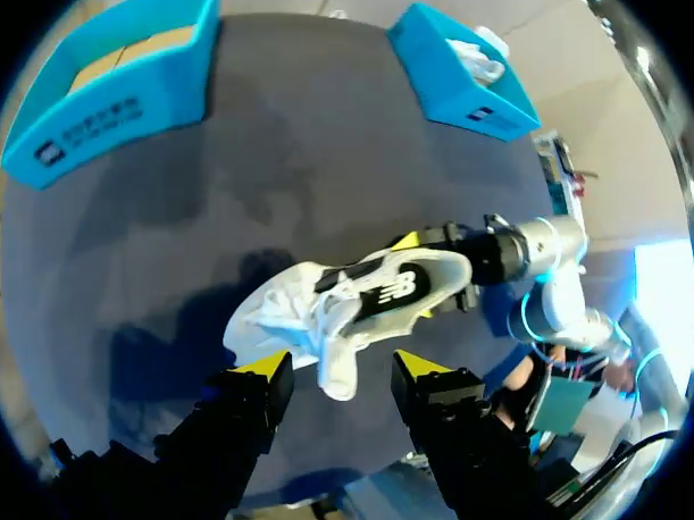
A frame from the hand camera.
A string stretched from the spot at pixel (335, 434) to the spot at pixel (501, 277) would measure 33 cm.
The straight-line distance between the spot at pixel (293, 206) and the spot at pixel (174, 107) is 22 cm.
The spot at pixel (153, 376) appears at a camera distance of 21 cm.
